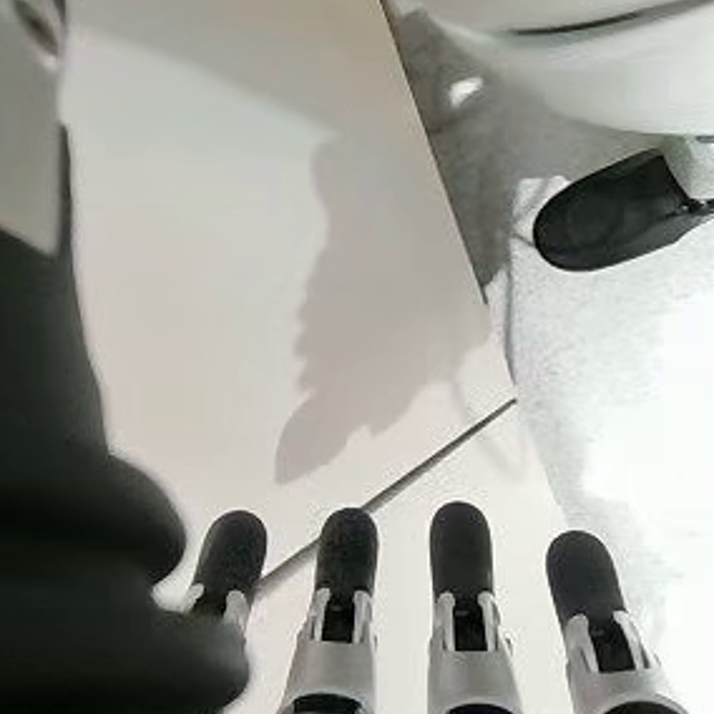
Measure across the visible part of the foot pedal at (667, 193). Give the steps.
Actual size ≈ 6.2 cm
Edges: (649, 150), (684, 234)
Size in pixels = √((684 − 649)² + (234 − 150)²) = 91 px
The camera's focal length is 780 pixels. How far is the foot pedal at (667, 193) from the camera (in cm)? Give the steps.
Depth = focal length × actual size / size in pixels = 780 × 6.2 / 91 = 53.1 cm
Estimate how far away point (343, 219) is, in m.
0.330
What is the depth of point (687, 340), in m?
0.568
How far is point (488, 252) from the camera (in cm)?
59.8
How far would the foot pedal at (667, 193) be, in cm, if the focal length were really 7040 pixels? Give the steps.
Depth = focal length × actual size / size in pixels = 7040 × 6.2 / 91 = 479.6 cm
